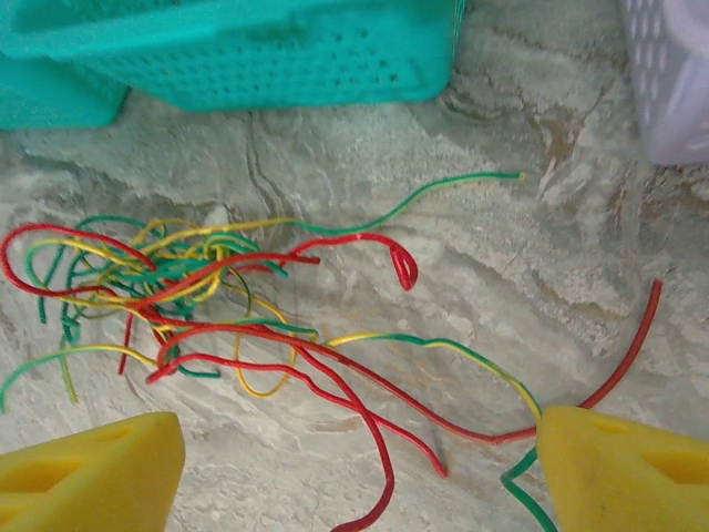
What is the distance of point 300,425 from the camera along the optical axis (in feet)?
0.691

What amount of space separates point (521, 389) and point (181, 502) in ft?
0.589

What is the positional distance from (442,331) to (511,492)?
70mm

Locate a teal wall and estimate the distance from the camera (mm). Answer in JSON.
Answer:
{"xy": [277, 55], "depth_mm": 209}

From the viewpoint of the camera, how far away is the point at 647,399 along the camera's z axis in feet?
0.532

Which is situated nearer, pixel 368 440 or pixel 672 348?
pixel 672 348

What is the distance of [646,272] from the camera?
0.575ft

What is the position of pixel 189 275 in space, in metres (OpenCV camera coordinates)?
(-0.074, 0.004, 0.193)

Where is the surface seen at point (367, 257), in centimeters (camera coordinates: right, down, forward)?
(0.6, -0.5, 22.5)

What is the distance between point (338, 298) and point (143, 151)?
0.680ft

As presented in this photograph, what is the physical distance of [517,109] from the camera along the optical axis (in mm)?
219

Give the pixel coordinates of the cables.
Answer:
[165, 288]

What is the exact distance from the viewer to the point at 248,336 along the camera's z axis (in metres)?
0.238

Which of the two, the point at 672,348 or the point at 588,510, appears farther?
the point at 672,348

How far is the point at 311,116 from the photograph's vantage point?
0.885ft

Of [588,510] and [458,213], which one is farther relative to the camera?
[458,213]

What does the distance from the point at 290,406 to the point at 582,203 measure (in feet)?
0.550

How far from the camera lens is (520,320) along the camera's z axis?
188 mm

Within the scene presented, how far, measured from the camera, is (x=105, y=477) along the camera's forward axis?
68 mm
